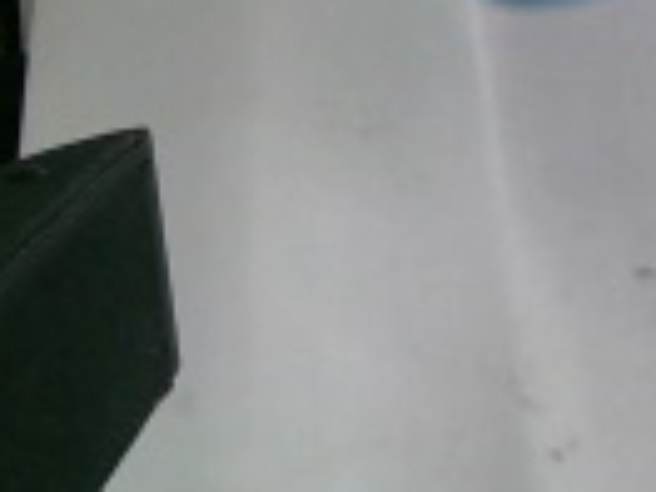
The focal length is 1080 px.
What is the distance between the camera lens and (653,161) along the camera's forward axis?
0.938ft

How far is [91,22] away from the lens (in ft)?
1.083

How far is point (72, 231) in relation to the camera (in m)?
0.083

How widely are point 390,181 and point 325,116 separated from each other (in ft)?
0.093

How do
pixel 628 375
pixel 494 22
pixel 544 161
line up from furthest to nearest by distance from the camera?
pixel 494 22 → pixel 544 161 → pixel 628 375

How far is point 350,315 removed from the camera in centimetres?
27.3

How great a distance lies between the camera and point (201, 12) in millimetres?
328

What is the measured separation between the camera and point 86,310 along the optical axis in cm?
8.6

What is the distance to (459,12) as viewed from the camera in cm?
32.0

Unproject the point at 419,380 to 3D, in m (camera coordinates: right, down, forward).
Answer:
(0.022, 0.031, 0.262)

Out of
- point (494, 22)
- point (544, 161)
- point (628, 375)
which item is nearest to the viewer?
point (628, 375)

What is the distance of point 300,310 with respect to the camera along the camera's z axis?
0.901ft

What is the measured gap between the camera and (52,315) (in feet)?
0.267

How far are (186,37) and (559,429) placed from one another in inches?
6.16

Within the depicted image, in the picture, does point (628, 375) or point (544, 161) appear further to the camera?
point (544, 161)

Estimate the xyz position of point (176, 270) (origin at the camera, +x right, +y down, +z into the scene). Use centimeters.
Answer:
(-3.5, 0.5, 28.4)

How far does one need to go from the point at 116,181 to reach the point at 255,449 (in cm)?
17.6

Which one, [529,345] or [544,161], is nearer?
[529,345]

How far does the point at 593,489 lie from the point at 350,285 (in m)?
0.077

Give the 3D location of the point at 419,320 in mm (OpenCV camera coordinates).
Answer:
(23, 18, 270)

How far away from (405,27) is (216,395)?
12.0 cm
